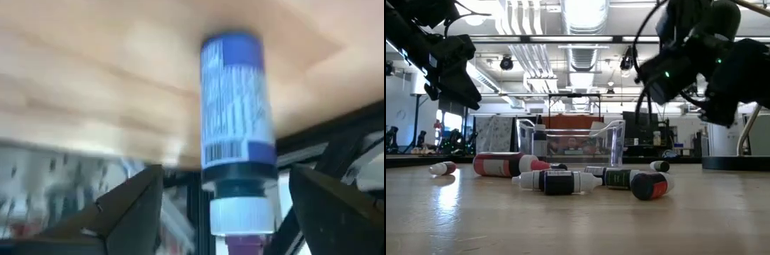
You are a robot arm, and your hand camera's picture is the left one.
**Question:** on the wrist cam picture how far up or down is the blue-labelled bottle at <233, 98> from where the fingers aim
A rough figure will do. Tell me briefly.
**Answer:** Roughly 23 millimeters up.

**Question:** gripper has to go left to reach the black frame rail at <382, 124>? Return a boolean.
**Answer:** False

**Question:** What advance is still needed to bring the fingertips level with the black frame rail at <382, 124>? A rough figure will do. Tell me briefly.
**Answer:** 110 millimeters forward.

